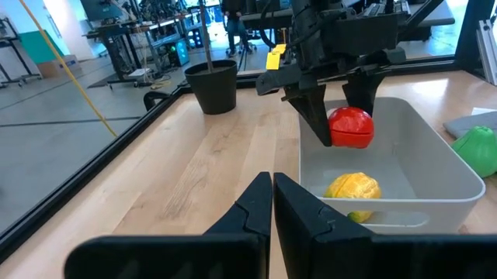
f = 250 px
Does a 2 cm opening suffice to grasp the red round produce seen at [351, 127] across its width? True or false?
=> false
Give me the range from the camera to the yellow produce seen at [353, 188]. Reply in plain English.
=> About 25.2 cm from the camera.
I want to know how far the red round produce seen at [351, 127] is from the camera. Reply in plain English.
=> That's 28.5 cm.
How far away from the viewer does the tupperware sit? Reply in plain English.
=> Roughly 28.3 cm from the viewpoint.
